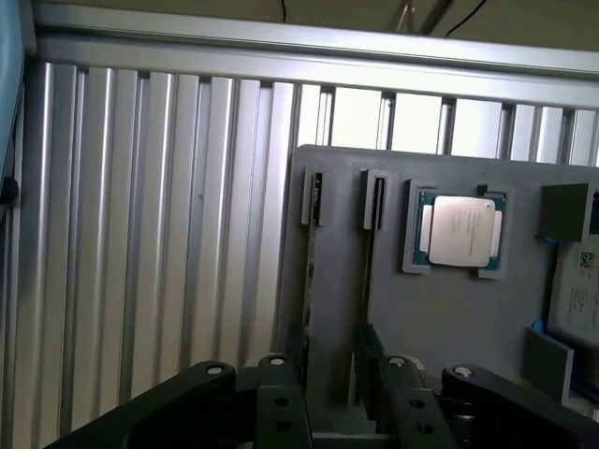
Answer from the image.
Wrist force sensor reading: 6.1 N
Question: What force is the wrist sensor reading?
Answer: 6.1 N

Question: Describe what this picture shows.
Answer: A black gripper is held over a ribbed silver surface and a grey plate holding a square processor chip and other computer parts.

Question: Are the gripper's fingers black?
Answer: Yes, they are black.

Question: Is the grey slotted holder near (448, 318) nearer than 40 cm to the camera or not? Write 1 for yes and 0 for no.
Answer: 1

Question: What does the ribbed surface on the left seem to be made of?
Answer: Metal, probably aluminium

